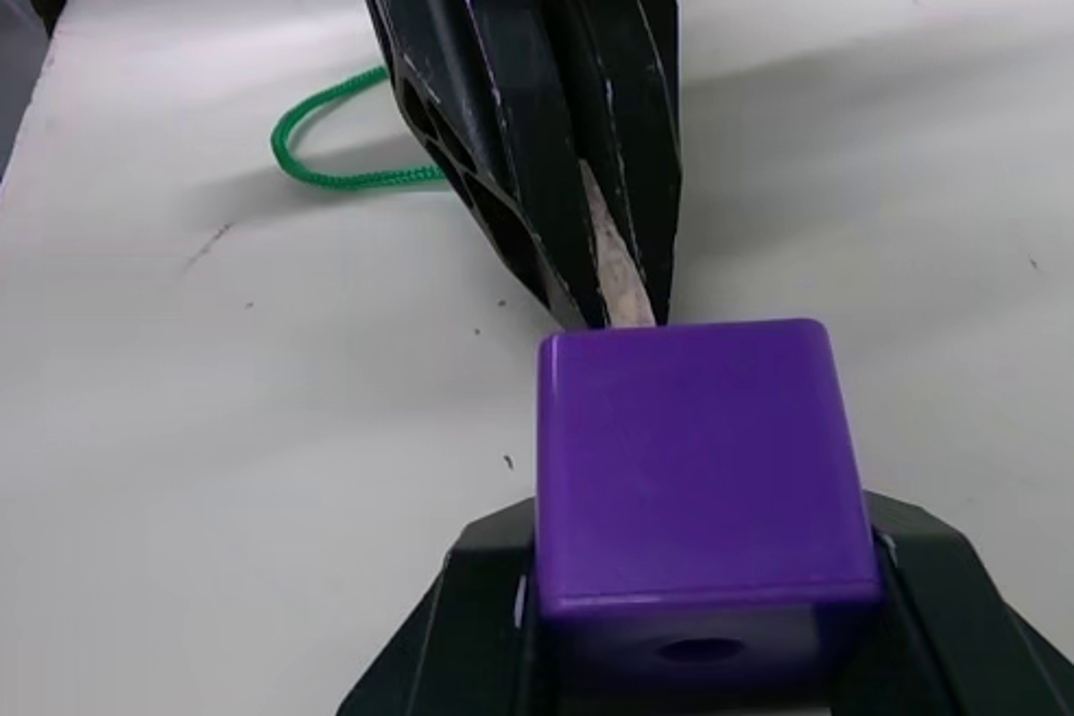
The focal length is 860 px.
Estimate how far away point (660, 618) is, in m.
0.070
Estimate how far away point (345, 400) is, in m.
0.124
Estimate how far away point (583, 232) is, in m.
0.097
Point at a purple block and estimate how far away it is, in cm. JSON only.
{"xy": [699, 496], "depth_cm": 7.3}
